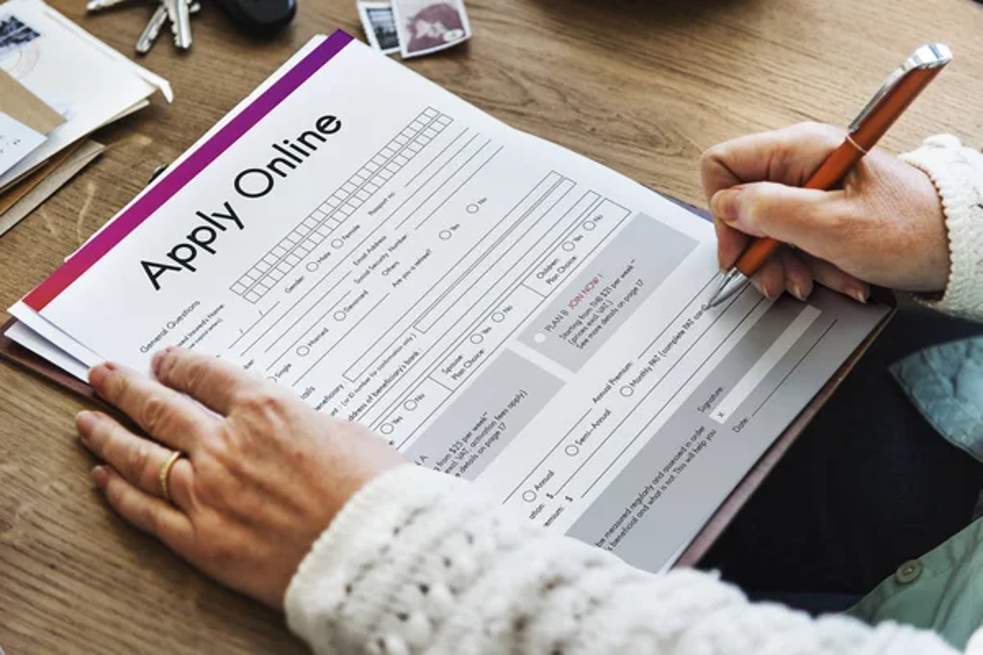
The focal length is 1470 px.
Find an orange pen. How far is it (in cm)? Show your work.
Location: (849, 151)
Endpoints: (711, 305), (941, 46)
Apparent size = sqrt((941 - 711)^2 + (305 - 46)^2) = 346 px
Real size ≈ 13.2 cm
Depth = focal length * real size / apparent size = 1470 * 13.2 / 346 = 56.1 cm
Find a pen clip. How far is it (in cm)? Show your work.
Location: (903, 71)
Endpoints: (849, 128), (944, 45)
Apparent size = sqrt((944 - 849)^2 + (128 - 45)^2) = 126 px
Real size ≈ 4.6 cm
Depth = focal length * real size / apparent size = 1470 * 4.6 / 126 = 53.7 cm
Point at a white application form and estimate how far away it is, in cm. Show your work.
Location: (457, 302)
Endpoints: (136, 203), (798, 406)
Apparent size = sqrt((798 - 136)^2 + (406 - 203)^2) = 692 px
Real size ≈ 27.9 cm
Depth = focal length * real size / apparent size = 1470 * 27.9 / 692 = 59.3 cm
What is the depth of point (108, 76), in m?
0.649
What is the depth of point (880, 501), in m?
0.670
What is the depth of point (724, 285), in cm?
59.9
